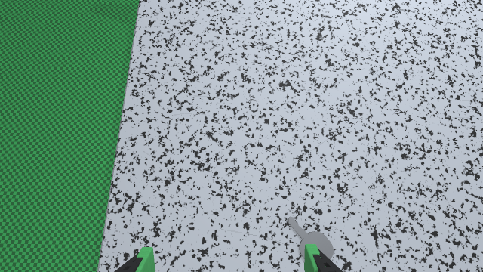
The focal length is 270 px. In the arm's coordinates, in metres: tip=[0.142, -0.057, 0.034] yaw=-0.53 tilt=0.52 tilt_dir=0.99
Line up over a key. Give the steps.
Key: at (312, 239)
Going straight down, the gripper lands at: (232, 246)
Gap right in the image ≈ 0.067 m
Gap up in the image ≈ 0.004 m
Image right, in the arm's axes = (cos(yaw), sin(yaw)) = (cos(-0.53), sin(-0.53)) = (0.863, -0.506)
Image up, in the arm's axes = (-sin(yaw), cos(yaw)) = (0.506, 0.863)
Move = gap right * image right + gap up * image up = 0.067 * (0.863, -0.506) + 0.004 * (0.506, 0.863) = (0.060, -0.030) m
Goal = tip + move = (0.142, -0.057) + (0.060, -0.030) = (0.202, -0.087) m
Distance to move = sqrt(0.060^2 + (-0.030)^2) = 0.067 m
Lined up to begin with (within 0.02 m)? 0.067 >= 0.02, so no
